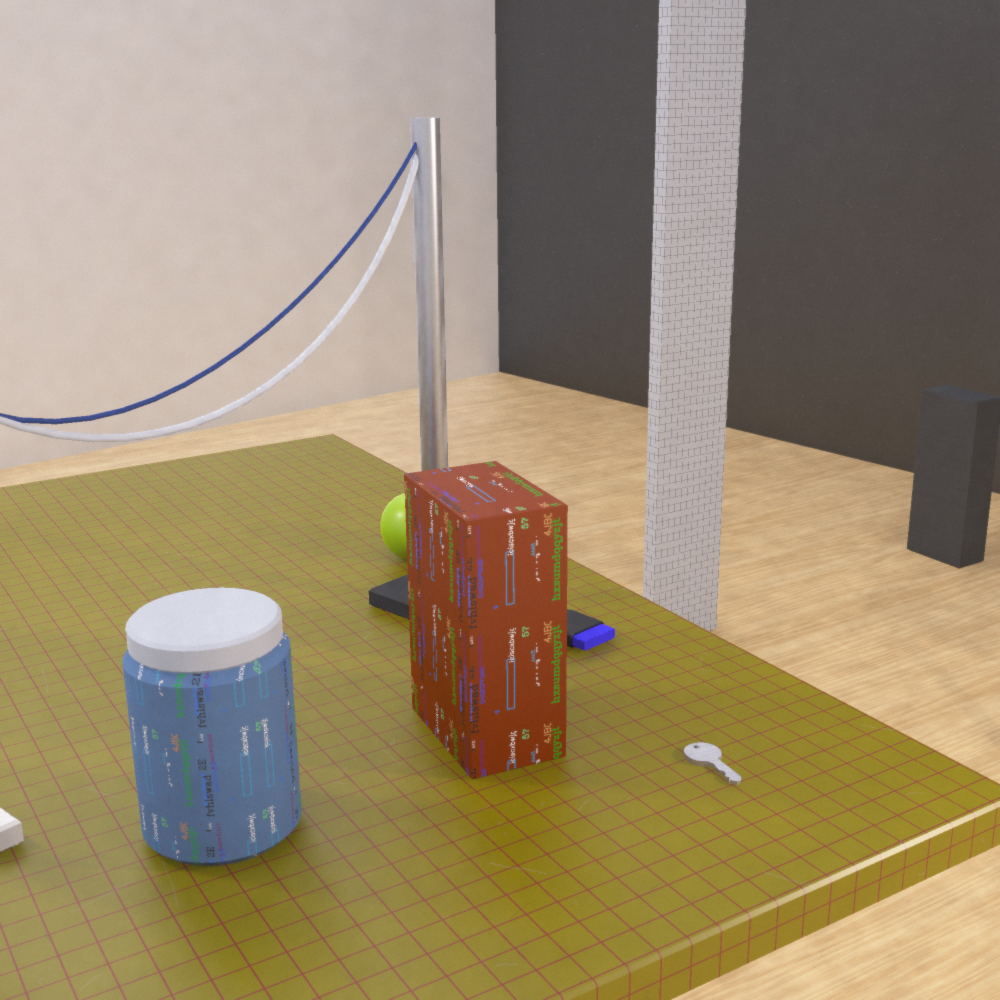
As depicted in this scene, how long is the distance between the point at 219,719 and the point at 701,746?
294mm

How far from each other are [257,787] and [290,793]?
0.03 m

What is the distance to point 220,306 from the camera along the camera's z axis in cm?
394.1

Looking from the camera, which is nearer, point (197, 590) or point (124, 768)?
point (197, 590)

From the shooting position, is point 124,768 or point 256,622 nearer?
point 256,622

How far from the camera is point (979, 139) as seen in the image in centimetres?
313.7

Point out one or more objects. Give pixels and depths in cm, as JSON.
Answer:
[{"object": "box", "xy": [488, 615], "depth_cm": 70.1}, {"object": "jar", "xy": [212, 725], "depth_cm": 62.0}]

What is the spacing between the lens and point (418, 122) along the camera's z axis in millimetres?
850

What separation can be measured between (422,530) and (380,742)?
0.445 ft

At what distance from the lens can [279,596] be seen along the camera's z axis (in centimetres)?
99.3

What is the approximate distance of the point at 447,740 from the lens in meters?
0.76

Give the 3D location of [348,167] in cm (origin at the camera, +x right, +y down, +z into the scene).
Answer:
(-49.5, -108.7, 412.5)

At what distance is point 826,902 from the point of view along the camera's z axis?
638mm

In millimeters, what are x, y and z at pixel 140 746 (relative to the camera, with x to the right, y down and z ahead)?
(-182, 124, 637)

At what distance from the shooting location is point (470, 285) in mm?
4573

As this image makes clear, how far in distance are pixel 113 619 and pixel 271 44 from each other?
3276mm

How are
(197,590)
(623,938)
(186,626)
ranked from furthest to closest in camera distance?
(197,590) > (186,626) > (623,938)

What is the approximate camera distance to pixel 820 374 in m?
3.65
